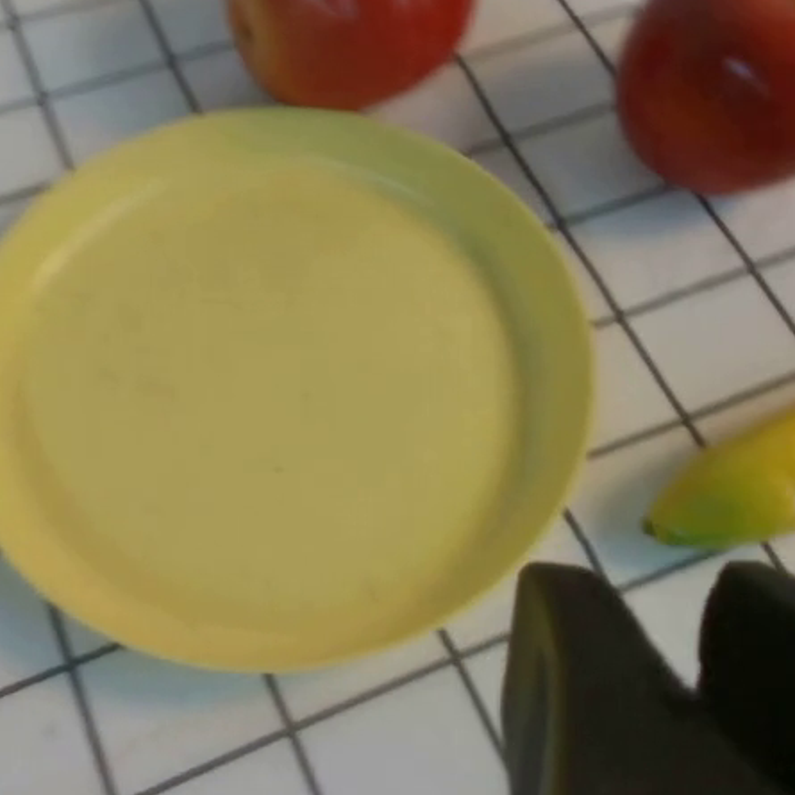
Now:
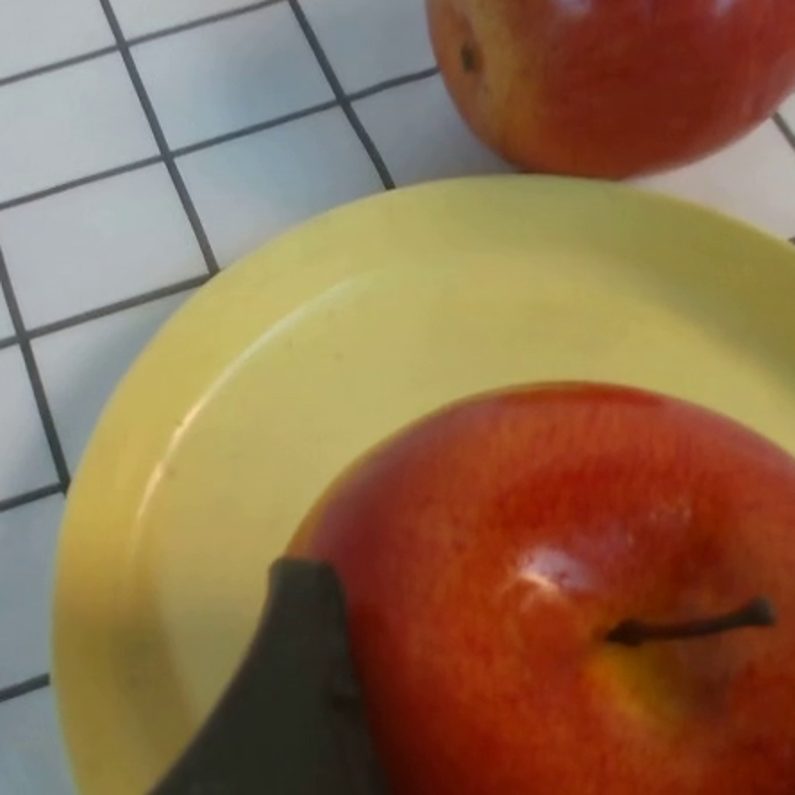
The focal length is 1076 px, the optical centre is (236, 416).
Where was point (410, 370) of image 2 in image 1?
[206, 243]
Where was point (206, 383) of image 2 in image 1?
[62, 248]
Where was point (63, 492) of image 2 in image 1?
out of view
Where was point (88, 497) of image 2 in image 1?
out of view
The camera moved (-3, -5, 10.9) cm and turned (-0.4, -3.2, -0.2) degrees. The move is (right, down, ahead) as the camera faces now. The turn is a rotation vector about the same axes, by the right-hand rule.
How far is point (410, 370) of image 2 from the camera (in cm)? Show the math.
In image 1: (206, 243)
Lens distortion: small
Without the rotation = (206, 243) rotated by (0.4, 3.2, 0.2) degrees = (267, 235)
Shift in x = 267 - 410 = -143 px
Pixels from centre = 267 - 236 = 31 px
Depth = (focal length × move right - pixels from centre × move ahead) / shift = (1076 × (-3) - 31 × 10.9) / (-143) = (-3228 - 337.9) / (-143) = -3565.9 / (-143) = 24.9 cm
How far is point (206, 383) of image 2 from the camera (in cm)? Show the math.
In image 1: (62, 248)
Lens distortion: small
Without the rotation = (62, 248) rotated by (0.4, 3.2, 0.2) degrees = (124, 241)
Shift in y = 241 - 383 = -142 px
Pixels from centre = 241 - 416 = -175 px
Depth = (focal length × move down - pixels from centre × move ahead) / shift = (1076 × (-5) - (-175) × 10.9) / (-142) = (-5380 - (-1907.5)) / (-142) = -3472.5 / (-142) = 24.5 cm
